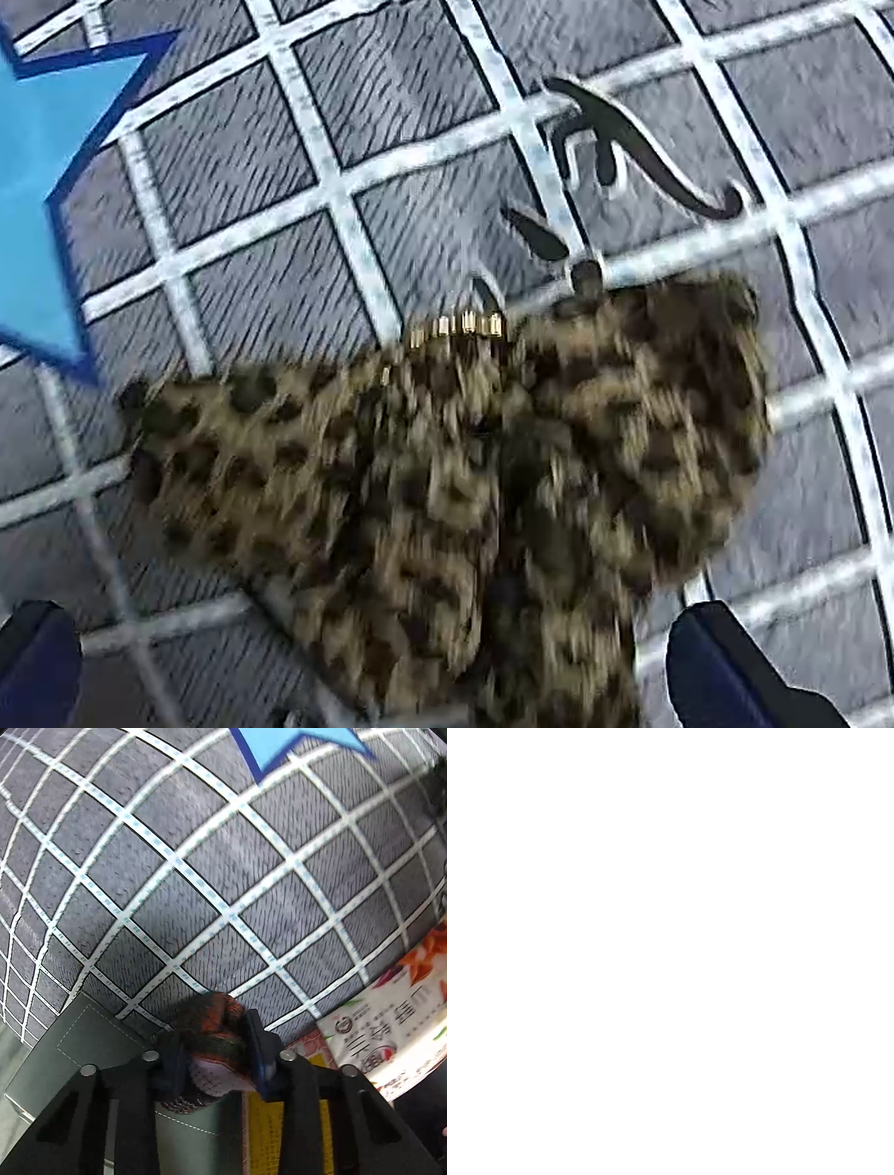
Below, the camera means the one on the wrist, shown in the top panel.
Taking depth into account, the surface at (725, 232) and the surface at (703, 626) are 8.3 centimeters apart.
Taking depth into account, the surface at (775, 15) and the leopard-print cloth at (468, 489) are 11.9 centimeters apart.
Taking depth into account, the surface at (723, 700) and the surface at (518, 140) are 11.3 centimeters apart.
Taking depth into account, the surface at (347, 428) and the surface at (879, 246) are 11.4 centimeters apart.
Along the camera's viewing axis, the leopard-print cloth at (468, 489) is 12.1 centimeters out.
